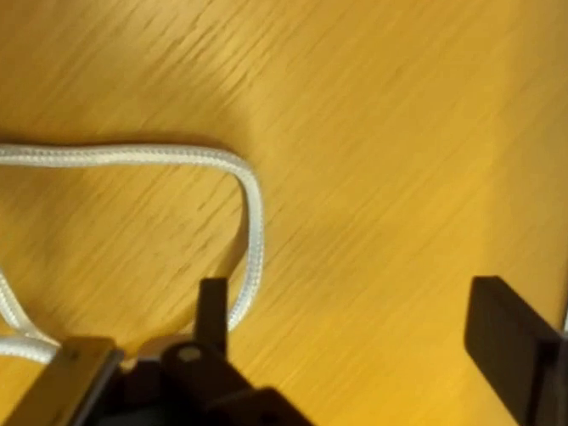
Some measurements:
Operator: I'd like the distance from the camera to the grained tabletop at (383, 112).
Robot: about 0.237 meters
Operator: pixel (522, 213) further than 0.2 meters from cam
Robot: yes
Operator: how far away is pixel (479, 216) from the camera in this shot
Robot: about 0.278 meters
Operator: Pixel (361, 189) — depth?
Robot: about 0.246 meters
Operator: Pick the nearer of pixel (306, 383) and pixel (284, 129).
Robot: pixel (284, 129)
Operator: does pixel (346, 225) exceed 0.5 meters in distance from the camera
Robot: no
Operator: How far are pixel (479, 216) and the grained tabletop at (383, 112) from each other?
Robot: about 0.074 meters
Operator: Depth estimate for pixel (292, 275), please.
Robot: about 0.247 meters
